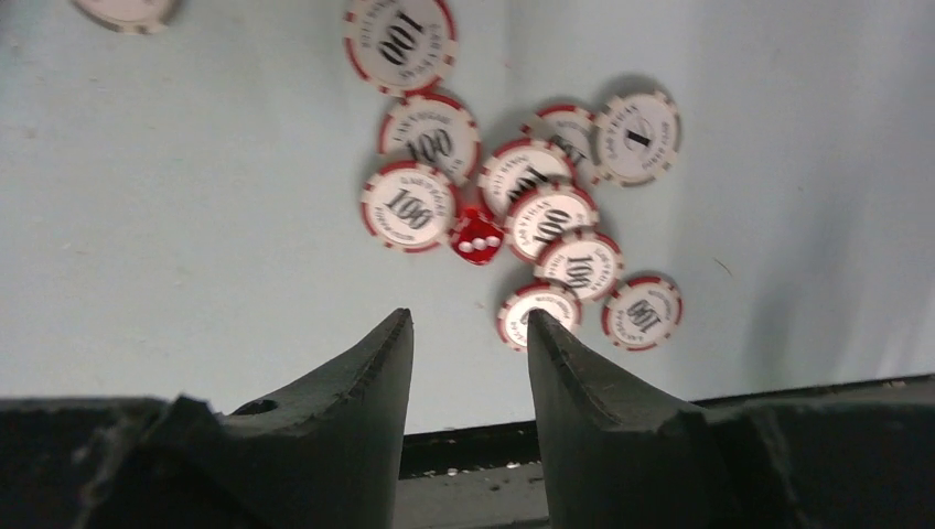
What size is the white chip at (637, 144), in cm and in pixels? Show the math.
Actual span ≈ 3.6 cm
Opposite edges: (637, 94), (637, 183)
Span in the image = 183 − 94 = 89 px
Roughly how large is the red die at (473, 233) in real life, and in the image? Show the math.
Actual span ≈ 2.0 cm
Opposite edges: (456, 222), (498, 250)
Span in the image = √((498 − 456)² + (250 − 222)²) = 50 px
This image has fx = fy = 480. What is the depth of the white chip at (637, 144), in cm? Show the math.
Depth = focal length × actual span / span in the image = 480 × 3.6 / 89 = 19.4 cm
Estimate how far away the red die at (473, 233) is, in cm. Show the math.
Depth = focal length × actual span / span in the image = 480 × 2.0 / 50 = 19.2 cm
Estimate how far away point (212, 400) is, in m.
0.224
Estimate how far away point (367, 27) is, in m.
0.169
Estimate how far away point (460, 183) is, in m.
0.195
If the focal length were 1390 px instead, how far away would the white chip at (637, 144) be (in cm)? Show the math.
Depth = focal length × actual span / span in the image = 1390 × 3.6 / 89 = 56.2 cm
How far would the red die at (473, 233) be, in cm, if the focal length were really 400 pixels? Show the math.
Depth = focal length × actual span / span in the image = 400 × 2.0 / 50 = 16.0 cm
